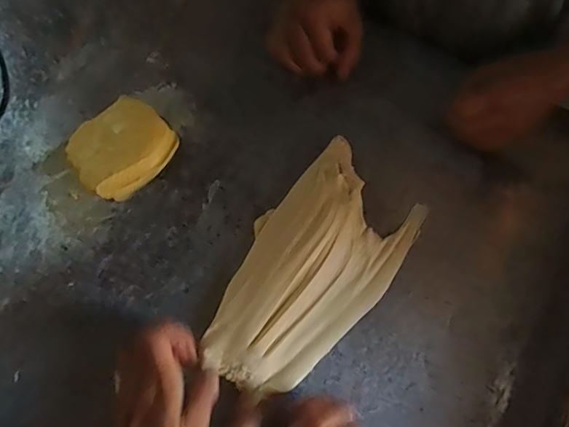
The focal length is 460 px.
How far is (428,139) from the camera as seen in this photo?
524 mm

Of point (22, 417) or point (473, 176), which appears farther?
point (473, 176)

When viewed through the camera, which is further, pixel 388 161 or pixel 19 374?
pixel 388 161

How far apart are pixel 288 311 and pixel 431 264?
0.550 feet

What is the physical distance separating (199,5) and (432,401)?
52.7cm

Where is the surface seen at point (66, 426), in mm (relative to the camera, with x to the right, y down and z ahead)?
(-202, 198, 428)

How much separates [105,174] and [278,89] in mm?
223

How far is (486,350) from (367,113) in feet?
0.950

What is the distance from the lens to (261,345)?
17.52 inches

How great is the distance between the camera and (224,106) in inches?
21.43

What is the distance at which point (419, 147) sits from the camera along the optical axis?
52.3cm

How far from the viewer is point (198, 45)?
0.564 metres

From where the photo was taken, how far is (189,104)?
53.6 centimetres

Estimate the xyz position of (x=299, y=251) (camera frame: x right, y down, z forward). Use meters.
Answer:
(0.015, 0.038, 0.462)

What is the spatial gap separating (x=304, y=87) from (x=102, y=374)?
382mm

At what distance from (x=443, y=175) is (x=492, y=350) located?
0.193 metres

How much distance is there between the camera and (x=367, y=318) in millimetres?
477

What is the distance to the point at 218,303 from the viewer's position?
474 millimetres

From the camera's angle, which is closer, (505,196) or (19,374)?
(19,374)

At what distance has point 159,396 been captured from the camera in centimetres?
38.6

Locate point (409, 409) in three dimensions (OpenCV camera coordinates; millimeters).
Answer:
(122, 193, 453)
